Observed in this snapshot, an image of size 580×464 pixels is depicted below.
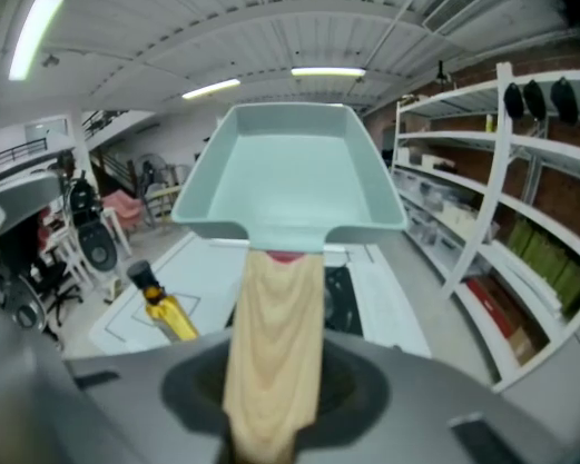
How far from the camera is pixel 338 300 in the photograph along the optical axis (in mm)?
277

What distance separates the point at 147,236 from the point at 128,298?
9.884 ft

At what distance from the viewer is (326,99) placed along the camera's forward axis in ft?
15.148

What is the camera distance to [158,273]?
0.455m

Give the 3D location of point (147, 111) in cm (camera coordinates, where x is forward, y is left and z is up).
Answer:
(320.5, 386.5, 347.9)

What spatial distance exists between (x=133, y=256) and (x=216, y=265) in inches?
98.82

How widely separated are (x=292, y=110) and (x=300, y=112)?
0.035 ft

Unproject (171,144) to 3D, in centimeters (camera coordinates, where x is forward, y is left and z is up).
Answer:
(470.1, 401.5, 314.8)

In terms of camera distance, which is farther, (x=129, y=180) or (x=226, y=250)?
(x=129, y=180)

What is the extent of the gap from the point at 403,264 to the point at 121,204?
480.2 centimetres

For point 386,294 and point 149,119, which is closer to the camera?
point 386,294

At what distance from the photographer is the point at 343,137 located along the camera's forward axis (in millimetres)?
201

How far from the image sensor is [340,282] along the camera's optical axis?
31.9cm

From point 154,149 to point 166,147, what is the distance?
1.808ft

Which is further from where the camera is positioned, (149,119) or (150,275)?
(149,119)

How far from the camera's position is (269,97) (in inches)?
183.18

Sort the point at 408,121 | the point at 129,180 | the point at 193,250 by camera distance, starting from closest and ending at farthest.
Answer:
the point at 193,250 < the point at 408,121 < the point at 129,180

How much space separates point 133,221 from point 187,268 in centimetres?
332.8

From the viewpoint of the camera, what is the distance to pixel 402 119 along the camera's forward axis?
2.294m

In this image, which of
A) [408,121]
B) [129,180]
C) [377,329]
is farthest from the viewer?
[129,180]

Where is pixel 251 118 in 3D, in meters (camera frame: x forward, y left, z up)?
(0.193, 0.048, 0.148)

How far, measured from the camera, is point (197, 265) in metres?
0.500

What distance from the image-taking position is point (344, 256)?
1.764 ft
